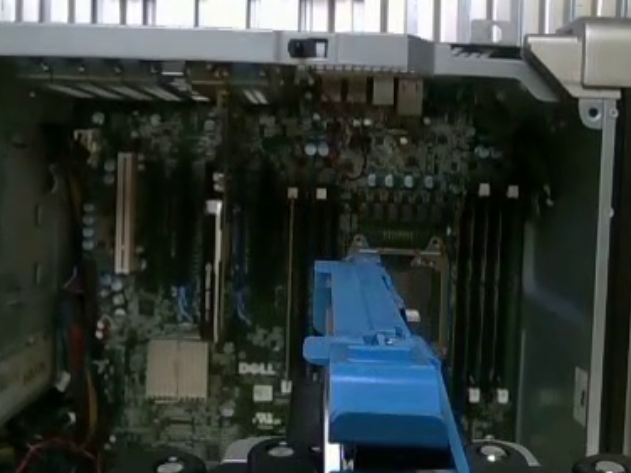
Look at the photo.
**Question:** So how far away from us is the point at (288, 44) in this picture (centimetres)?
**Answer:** 32.9

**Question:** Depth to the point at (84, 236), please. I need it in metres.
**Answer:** 0.485

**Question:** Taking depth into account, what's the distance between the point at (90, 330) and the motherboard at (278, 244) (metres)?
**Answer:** 0.150

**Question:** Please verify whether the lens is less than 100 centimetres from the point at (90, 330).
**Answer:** Yes.

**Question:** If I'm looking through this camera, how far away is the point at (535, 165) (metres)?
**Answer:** 0.466

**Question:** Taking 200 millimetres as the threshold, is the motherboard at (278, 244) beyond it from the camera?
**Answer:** Yes.

